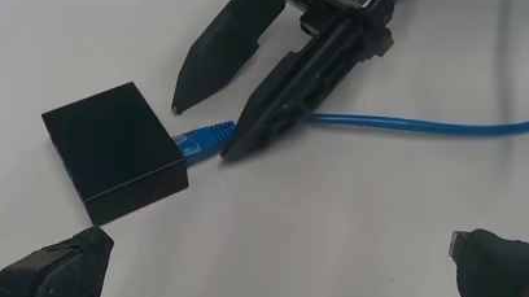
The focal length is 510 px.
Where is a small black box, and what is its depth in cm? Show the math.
Position in the image: (125, 164)
Endpoints: (68, 171), (164, 130)
Apparent size = √((164 − 68)² + (171 − 130)²) = 104 px
Real size ≈ 4.3 cm
Depth = focal length × real size ÷ apparent size = 510 × 4.3 ÷ 104 = 21.1 cm
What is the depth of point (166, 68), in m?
0.26
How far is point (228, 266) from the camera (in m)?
0.20
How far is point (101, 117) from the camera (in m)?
0.22
